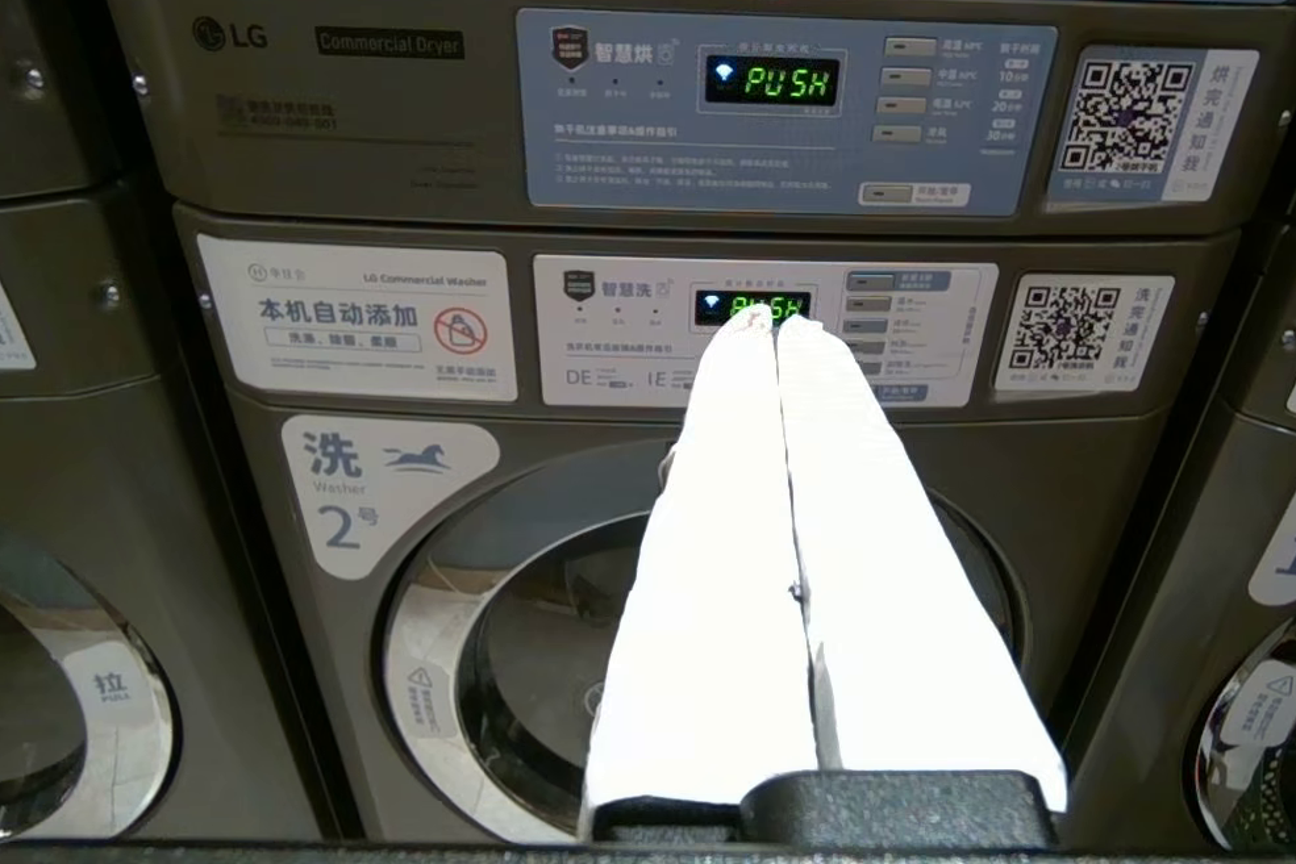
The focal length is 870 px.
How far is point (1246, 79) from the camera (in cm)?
46.9
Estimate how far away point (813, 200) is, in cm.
48.3
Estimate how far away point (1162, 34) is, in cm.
45.2
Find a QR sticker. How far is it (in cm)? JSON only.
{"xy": [1130, 90], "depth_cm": 46.9}
